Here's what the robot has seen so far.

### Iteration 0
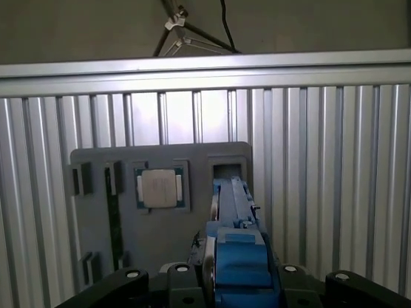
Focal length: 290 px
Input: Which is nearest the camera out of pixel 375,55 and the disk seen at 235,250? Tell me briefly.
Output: I'd say the disk seen at 235,250.

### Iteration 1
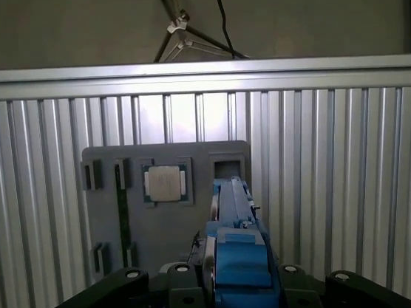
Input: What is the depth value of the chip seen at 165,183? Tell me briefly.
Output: About 13.6 inches from the camera.
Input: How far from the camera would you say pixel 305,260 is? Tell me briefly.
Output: 14.4 inches.
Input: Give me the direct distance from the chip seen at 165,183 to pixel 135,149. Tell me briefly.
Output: That's roughly 2.2 inches.
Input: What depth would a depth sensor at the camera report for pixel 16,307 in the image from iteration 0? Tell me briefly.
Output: It's 14.0 inches away.
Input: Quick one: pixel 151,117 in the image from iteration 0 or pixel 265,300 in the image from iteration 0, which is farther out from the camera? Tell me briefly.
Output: It would be pixel 151,117 in the image from iteration 0.
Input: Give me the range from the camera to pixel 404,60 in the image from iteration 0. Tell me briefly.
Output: Roughly 12.5 inches.
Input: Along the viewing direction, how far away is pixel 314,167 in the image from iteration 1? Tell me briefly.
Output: 14.2 inches, roughly.
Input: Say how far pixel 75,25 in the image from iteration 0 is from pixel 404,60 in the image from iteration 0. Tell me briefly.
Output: ~43.3 inches
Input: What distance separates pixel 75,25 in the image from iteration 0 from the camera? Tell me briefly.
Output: Pixel 75,25 in the image from iteration 0 sits about 42.7 inches away.
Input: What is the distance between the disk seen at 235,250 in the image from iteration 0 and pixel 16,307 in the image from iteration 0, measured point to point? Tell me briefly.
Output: approx 14.8 inches
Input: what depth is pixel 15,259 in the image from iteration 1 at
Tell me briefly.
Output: Its depth is about 15.0 inches.
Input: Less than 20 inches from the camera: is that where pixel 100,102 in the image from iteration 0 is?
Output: yes
